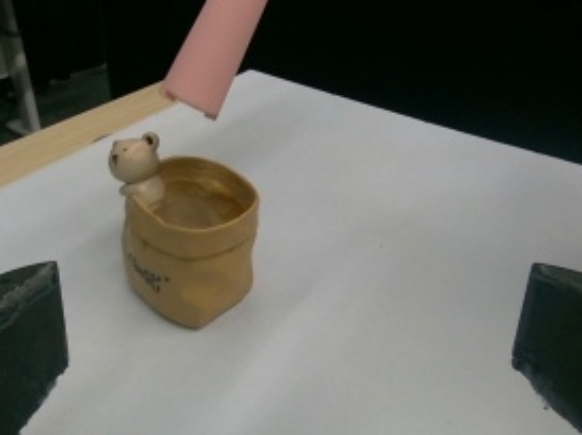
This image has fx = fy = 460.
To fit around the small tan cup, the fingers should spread 7 centimetres.
